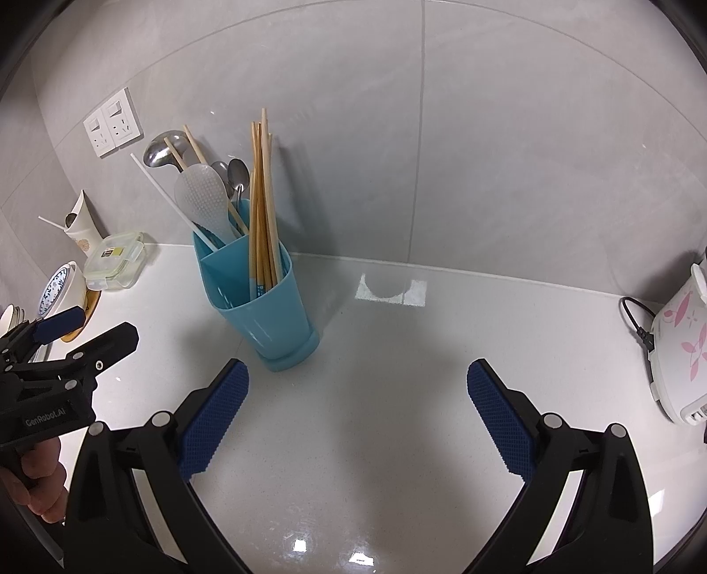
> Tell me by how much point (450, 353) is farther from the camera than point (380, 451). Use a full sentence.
Subtracting the depth of point (380, 451) from that of point (450, 353) gives 2.5 inches.
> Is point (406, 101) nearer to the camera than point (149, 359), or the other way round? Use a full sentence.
Comparing point (149, 359) with point (406, 101), the nearer to the camera is point (406, 101).
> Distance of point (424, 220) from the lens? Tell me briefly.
The camera sees point (424, 220) at a depth of 12.7 inches.
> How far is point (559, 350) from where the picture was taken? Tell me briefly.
In camera coordinates, point (559, 350) has a depth of 11.5 inches.
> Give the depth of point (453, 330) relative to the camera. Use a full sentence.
The distance from the camera to point (453, 330) comes out to 12.8 inches.
